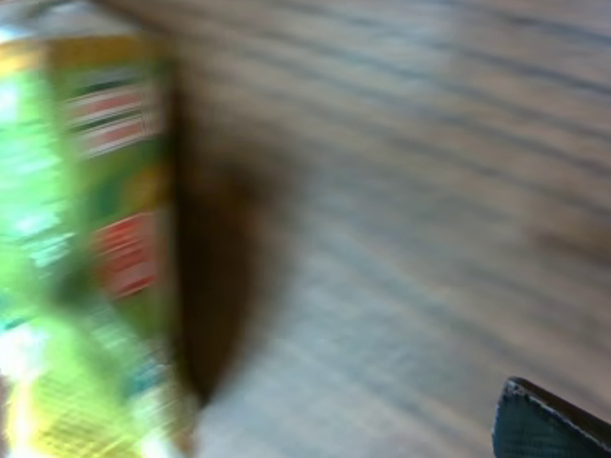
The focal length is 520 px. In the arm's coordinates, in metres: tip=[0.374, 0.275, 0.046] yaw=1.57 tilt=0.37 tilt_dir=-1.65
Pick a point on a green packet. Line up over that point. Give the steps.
Green packet: pixel (16, 97)
Going straight down, the gripper lands at: (312, 271)
Offset right in the image: about -0.049 m
Offset up in the image: about 0.051 m
Image right, in the arm's axes = (cos(yaw), sin(yaw)) = (cos(1.57), sin(1.57)) = (0.001, 1.000)
Image up, in the arm's axes = (-sin(yaw), cos(yaw)) = (-1.000, 0.001)
Move = offset right * image right + offset up * image up = -0.049 * (0.001, 1.000) + 0.051 * (-1.000, 0.001) = (-0.051, -0.049) m
Goal = tip + move = (0.374, 0.275) + (-0.051, -0.049) = (0.323, 0.226) m
Length of the move = sqrt((-0.051)^2 + (-0.049)^2) = 0.071 m
Already lined up (within 0.02 m)? 0.071 >= 0.02, so no
